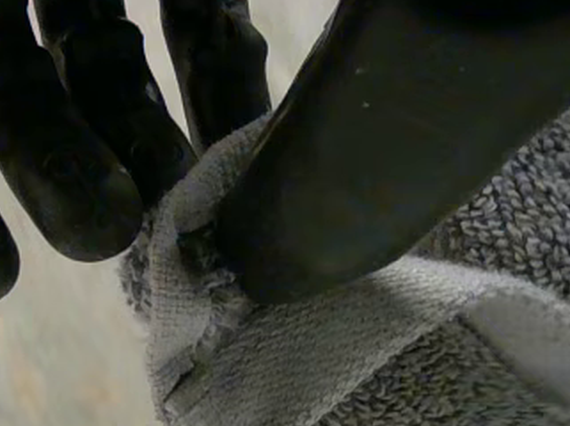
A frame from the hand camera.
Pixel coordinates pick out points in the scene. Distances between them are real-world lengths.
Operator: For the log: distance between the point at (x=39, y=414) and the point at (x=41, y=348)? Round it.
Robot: approx. 2 inches
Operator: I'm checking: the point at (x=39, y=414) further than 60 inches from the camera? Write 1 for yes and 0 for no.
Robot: 0
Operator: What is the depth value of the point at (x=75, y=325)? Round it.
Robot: approx. 24 inches
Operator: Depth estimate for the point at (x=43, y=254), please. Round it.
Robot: approx. 24 inches
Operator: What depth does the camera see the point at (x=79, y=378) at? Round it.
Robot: approx. 23 inches
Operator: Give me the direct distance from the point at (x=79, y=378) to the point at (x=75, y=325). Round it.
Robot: approx. 2 inches
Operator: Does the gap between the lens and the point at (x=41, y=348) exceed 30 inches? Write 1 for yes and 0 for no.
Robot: 0
